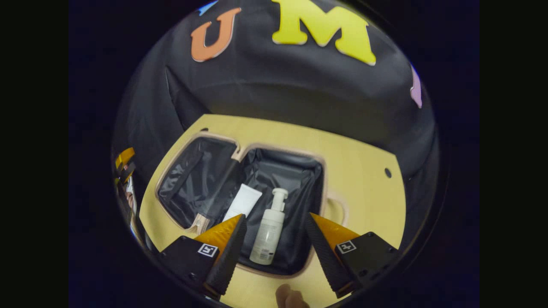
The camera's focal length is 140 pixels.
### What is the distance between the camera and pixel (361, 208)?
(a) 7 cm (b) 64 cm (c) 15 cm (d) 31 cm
d

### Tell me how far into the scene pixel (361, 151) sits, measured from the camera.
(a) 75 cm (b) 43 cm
b

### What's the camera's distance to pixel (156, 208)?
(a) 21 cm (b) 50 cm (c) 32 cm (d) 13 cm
c

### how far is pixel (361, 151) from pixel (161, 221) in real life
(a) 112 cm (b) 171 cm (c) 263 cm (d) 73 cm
d

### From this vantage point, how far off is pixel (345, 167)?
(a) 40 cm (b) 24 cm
a

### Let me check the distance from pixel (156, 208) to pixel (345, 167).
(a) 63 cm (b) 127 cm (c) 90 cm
a

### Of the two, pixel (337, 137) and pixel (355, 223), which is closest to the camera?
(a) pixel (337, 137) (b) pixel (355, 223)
b

